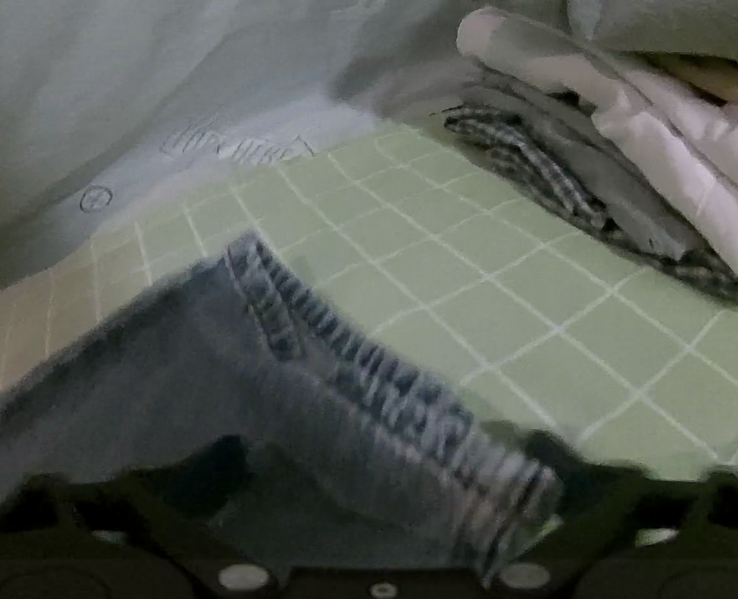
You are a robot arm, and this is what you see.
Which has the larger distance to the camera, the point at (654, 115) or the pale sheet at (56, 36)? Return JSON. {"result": "pale sheet at (56, 36)"}
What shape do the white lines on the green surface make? They cross to form a grid of squares, which look slanted from this angle.
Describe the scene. A gripper is over a blue-grey garment with a gathered, elastic-looking waistband, lying on a pale green surface with a white grid. A stack of folded fabrics, including white, grey and checked pieces, sits at the upper right. Pale grey material fills the background at the upper left.
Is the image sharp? No, it is rather soft and grainy, with dim lighting.
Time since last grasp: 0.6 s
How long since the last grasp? It has been 0.6 seconds since the last grasp.
